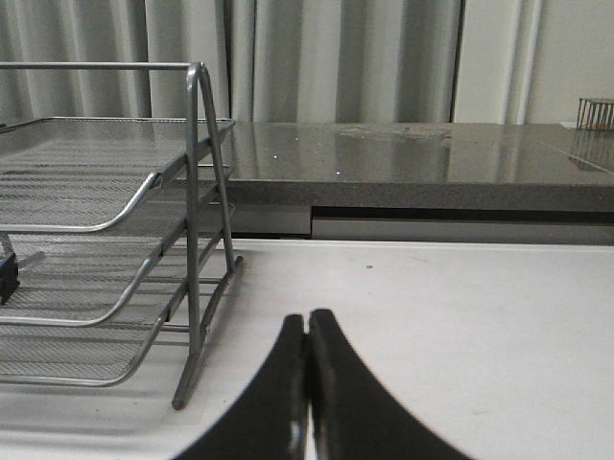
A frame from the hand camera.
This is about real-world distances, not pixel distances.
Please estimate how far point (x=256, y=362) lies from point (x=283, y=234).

29.9 cm

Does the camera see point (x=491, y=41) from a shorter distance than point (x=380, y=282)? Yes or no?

No

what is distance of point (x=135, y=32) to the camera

119.3 cm

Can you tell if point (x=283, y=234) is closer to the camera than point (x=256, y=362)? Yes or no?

No

